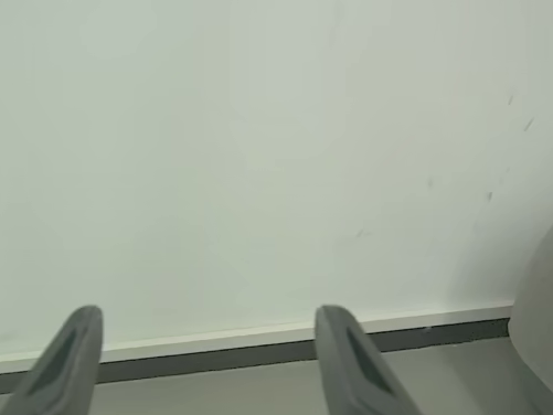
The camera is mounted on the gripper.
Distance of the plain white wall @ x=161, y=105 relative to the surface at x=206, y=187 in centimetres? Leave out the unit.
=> 11.4
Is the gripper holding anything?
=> No, it's empty.
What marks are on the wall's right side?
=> Small dark scuffs
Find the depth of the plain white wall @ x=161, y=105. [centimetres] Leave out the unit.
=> 63.4
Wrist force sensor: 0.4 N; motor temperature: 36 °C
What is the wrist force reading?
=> 0.4 N
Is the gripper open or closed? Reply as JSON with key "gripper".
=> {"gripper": "open"}
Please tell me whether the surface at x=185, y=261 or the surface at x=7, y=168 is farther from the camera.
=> surface at x=185, y=261
